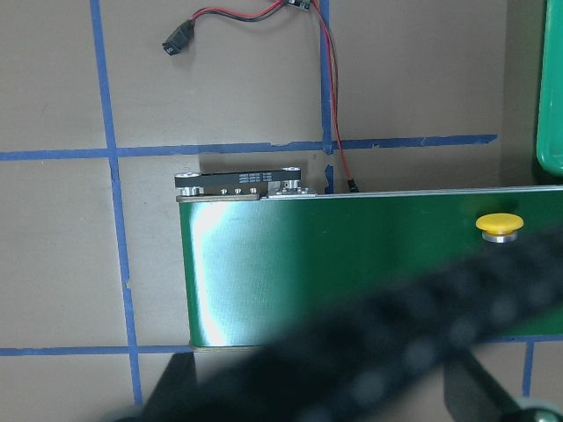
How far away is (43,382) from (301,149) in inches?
17.04

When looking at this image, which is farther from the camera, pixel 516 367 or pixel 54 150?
pixel 516 367

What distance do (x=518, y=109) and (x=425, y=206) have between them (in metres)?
0.168

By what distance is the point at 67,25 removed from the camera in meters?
0.431

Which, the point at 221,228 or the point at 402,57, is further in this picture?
the point at 402,57

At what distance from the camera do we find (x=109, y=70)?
17.29 inches

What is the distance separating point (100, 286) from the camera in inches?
19.09

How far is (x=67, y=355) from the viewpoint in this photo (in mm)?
502

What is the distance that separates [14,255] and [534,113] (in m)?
0.611

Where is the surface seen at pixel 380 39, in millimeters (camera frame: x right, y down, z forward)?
(102, -183, 431)

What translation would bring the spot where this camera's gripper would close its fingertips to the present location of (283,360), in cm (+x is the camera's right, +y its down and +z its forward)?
(-1.3, 1.1, 2.8)

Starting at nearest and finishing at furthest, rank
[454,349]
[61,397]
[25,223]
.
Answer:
[454,349]
[25,223]
[61,397]

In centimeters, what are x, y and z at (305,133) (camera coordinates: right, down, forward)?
(2.4, -8.8, 44.9)

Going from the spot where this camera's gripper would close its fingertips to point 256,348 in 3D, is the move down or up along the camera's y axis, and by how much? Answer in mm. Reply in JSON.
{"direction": "down", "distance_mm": 82}

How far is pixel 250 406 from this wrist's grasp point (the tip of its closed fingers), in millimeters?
32

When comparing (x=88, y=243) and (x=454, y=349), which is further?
(x=88, y=243)

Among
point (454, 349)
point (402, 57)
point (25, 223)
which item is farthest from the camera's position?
point (25, 223)

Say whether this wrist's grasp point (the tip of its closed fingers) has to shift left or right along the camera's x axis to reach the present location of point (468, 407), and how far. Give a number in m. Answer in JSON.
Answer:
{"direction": "right", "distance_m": 0.044}

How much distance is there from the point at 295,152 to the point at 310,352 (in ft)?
0.953

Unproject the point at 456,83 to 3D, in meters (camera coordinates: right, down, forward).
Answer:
(0.185, -0.139, 0.438)

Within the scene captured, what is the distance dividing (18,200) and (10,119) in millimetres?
92

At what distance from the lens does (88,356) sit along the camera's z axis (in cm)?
50.2

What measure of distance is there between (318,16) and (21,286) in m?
0.460

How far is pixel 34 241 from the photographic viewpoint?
0.476 metres

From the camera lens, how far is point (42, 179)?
0.462 m

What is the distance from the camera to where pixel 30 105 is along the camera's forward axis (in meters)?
0.447

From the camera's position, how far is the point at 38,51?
436 mm
